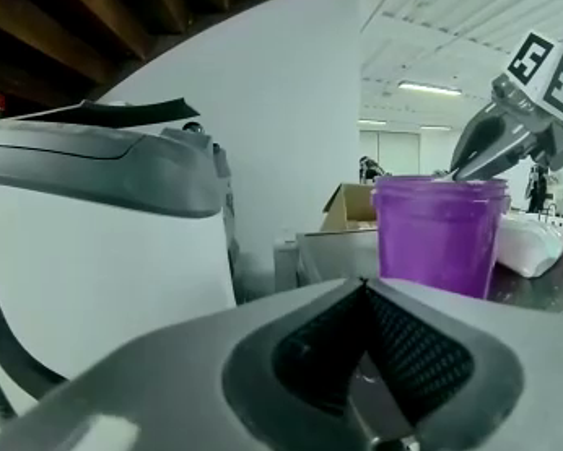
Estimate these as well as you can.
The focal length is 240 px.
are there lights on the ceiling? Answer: yes, there are
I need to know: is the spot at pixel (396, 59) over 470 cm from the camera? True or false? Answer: false
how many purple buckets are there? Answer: there is one purple bucket.
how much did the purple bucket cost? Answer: can't tell from the photo
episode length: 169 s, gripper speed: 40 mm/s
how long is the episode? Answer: 169 s
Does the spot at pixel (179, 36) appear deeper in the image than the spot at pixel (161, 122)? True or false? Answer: true
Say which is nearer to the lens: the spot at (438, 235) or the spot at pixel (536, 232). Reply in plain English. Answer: In the depth comparison of the spot at (438, 235) and the spot at pixel (536, 232), the closer one is the spot at (438, 235).
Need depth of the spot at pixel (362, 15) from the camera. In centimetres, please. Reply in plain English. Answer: The distance from the camera to the spot at pixel (362, 15) comes out to 149 cm.
